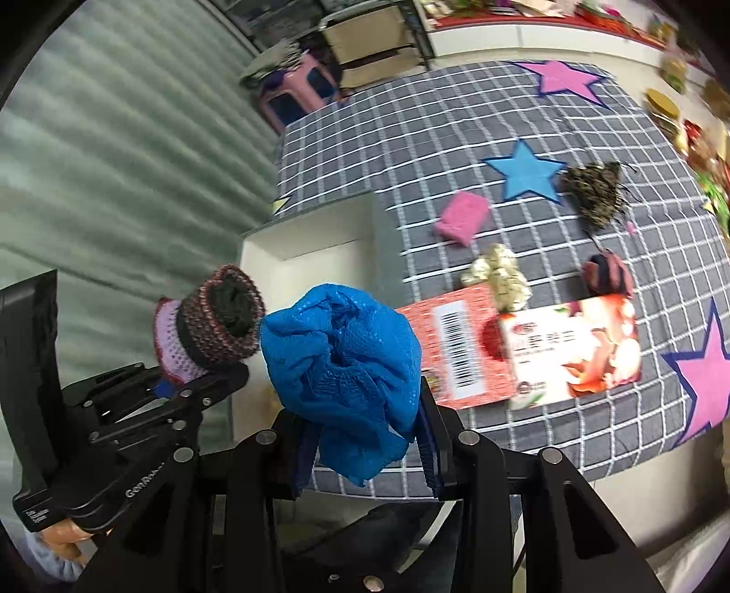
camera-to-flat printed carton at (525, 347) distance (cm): 22
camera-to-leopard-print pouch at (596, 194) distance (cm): 25
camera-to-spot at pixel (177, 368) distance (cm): 13
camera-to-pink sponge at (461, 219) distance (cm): 32
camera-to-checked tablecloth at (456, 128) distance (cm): 38
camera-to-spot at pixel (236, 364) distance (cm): 16
